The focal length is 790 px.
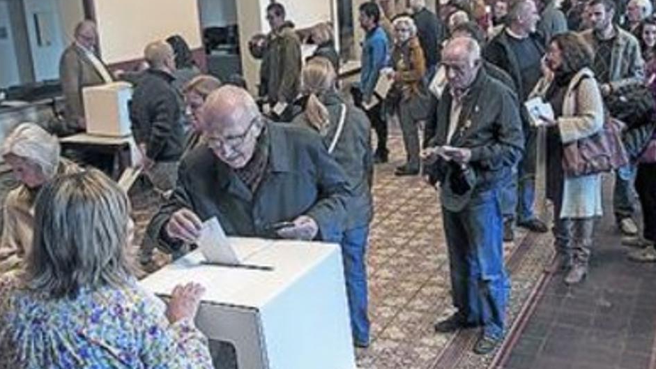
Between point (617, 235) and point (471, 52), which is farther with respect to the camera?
point (617, 235)

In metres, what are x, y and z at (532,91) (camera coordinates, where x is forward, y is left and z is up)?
(4.82, -1.26, 0.57)

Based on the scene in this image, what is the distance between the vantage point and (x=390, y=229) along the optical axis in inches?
213

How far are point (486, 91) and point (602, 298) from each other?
1446mm

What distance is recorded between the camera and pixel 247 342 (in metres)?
1.62

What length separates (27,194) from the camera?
263cm

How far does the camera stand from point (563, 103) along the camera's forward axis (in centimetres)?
401

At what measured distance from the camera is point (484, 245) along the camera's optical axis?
3430 millimetres

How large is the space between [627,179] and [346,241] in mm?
2181

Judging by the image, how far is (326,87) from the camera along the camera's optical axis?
11.6ft

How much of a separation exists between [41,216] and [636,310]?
3.21 meters

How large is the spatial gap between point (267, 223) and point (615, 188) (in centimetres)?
331

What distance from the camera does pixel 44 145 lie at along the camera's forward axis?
101 inches

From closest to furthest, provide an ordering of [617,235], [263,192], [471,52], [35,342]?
[35,342]
[263,192]
[471,52]
[617,235]

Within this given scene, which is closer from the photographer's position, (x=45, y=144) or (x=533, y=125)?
(x=45, y=144)

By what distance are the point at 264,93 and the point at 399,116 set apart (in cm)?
116

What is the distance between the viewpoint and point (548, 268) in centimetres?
447

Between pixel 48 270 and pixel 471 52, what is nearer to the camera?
pixel 48 270

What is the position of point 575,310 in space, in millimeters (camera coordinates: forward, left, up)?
(3952, -1245, -632)

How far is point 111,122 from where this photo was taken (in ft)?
19.5

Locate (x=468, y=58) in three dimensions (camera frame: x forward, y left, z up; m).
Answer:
(3.27, -0.59, 0.52)

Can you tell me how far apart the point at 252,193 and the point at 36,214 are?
0.87 m

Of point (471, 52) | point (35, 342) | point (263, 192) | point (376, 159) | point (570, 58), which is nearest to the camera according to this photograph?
point (35, 342)
